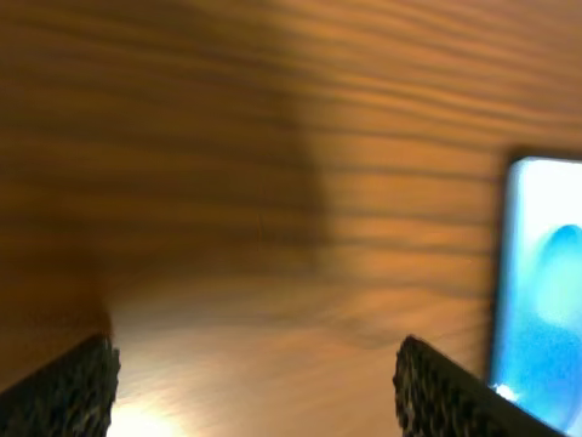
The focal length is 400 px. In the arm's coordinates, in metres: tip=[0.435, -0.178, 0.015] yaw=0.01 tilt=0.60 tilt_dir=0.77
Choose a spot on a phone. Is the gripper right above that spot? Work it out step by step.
Phone: at (563, 192)
Spot straight below the gripper: (222, 330)
Offset right in the image ≈ 0.157 m
Offset up in the image ≈ 0.042 m
Image right, in the arm's axes = (cos(yaw), sin(yaw)) = (cos(0.01), sin(0.01)) = (1.000, 0.010)
Image up, in the arm's axes = (-sin(yaw), cos(yaw)) = (-0.010, 1.000)
Move = offset right × image right + offset up × image up = 0.157 × (1.000, 0.010) + 0.042 × (-0.010, 1.000) = (0.157, 0.044) m
New position = tip + move = (0.435, -0.178) + (0.157, 0.044) = (0.592, -0.134) m
Length of the move = √(0.157² + 0.044²) = 0.163 m
Lined up (within 0.02 m)? 0.163 ≥ 0.02, so no
